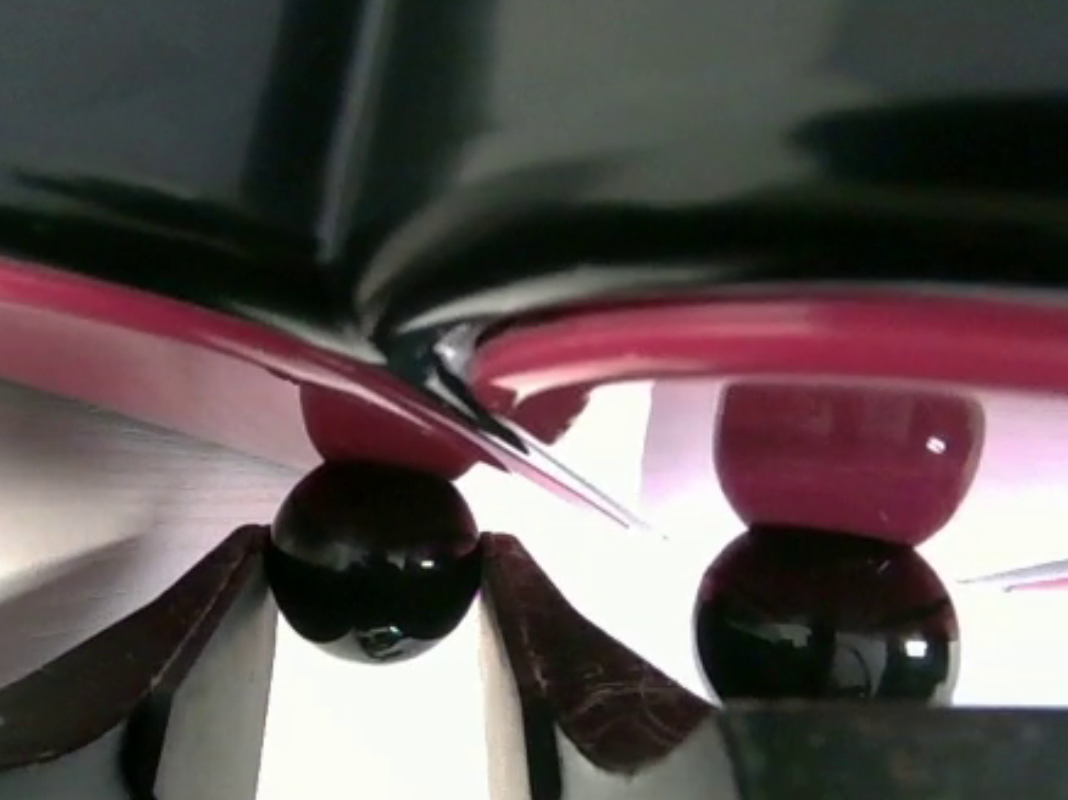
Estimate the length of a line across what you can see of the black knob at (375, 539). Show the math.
Physical size ≈ 2.7 cm
Opposite edges: (361, 660), (385, 467)
Apparent size = √((385 - 361)² + (660 - 467)²) = 194 px
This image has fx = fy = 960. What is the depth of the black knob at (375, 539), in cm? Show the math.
Depth = focal length · physical size / apparent size = 960 · 2.7 / 194 = 13.4 cm
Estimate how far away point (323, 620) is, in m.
0.130
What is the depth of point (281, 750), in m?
0.194
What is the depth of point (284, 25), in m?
0.055
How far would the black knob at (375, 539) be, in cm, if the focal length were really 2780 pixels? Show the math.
Depth = focal length · physical size / apparent size = 2780 · 2.7 / 194 = 38.7 cm
